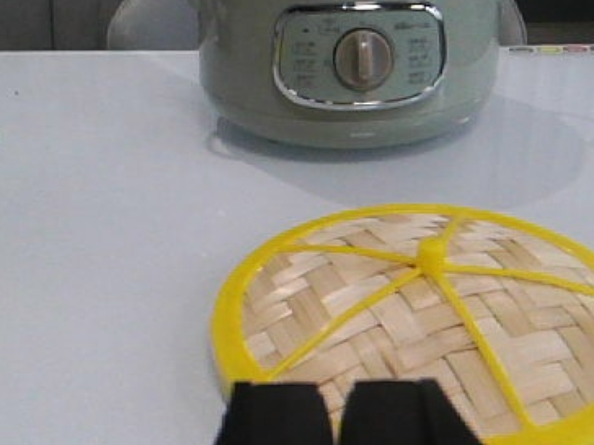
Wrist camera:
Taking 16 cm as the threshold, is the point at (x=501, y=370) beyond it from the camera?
yes
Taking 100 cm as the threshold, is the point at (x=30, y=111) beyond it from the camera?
no
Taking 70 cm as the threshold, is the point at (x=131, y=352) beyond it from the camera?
no
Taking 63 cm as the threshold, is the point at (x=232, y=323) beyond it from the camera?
no
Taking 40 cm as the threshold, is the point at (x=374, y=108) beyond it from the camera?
yes
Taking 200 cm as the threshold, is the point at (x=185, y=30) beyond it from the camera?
no
